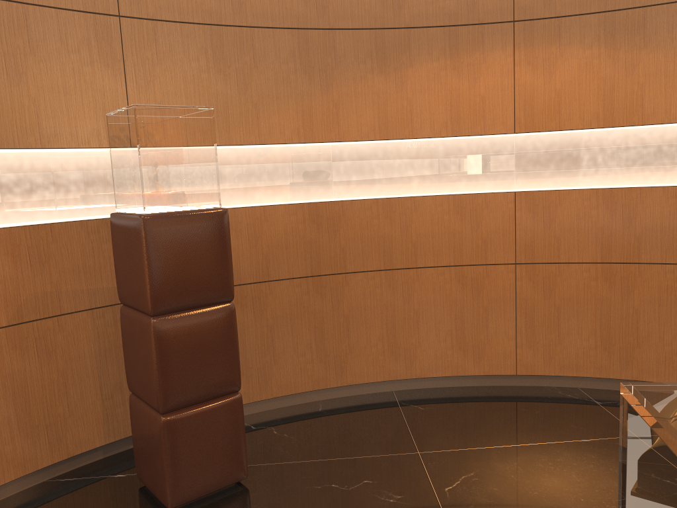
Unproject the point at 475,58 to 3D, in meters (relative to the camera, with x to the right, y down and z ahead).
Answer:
(0.94, -1.34, 4.03)

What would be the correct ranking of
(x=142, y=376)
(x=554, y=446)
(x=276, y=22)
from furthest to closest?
1. (x=276, y=22)
2. (x=554, y=446)
3. (x=142, y=376)

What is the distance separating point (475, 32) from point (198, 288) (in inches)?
102

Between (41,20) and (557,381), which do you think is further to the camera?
(557,381)

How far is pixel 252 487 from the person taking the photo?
10.3ft

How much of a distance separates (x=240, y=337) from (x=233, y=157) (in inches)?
47.3

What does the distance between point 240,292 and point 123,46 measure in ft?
5.45

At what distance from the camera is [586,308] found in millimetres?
4140

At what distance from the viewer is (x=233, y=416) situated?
3.06 meters

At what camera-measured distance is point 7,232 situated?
120 inches

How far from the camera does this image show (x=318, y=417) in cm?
399

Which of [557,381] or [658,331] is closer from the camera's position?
[658,331]

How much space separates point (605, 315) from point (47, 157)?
3698 millimetres

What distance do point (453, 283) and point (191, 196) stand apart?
215 centimetres

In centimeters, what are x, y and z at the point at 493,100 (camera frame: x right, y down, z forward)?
(107, -107, 406)

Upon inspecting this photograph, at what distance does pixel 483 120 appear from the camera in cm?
409

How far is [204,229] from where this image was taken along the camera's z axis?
288cm

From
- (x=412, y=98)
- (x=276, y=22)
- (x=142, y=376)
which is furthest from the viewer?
(x=412, y=98)

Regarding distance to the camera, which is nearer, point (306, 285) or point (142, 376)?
point (142, 376)

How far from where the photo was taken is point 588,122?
13.0 feet

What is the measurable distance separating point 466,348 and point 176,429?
2.27 meters

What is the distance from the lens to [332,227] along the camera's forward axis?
13.5ft

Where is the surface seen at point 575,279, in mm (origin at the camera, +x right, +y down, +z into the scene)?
(1671, 179, 4132)
